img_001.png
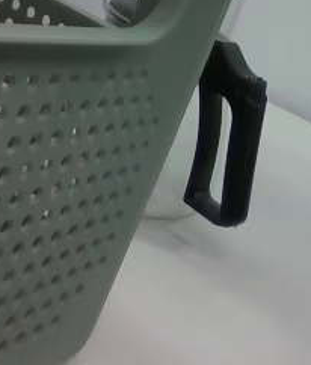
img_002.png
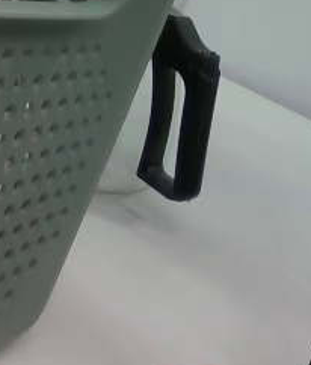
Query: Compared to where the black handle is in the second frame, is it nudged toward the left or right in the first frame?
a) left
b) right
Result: b
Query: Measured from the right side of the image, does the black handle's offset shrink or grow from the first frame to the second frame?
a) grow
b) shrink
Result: a
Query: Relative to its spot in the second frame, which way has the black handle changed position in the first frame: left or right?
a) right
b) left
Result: a
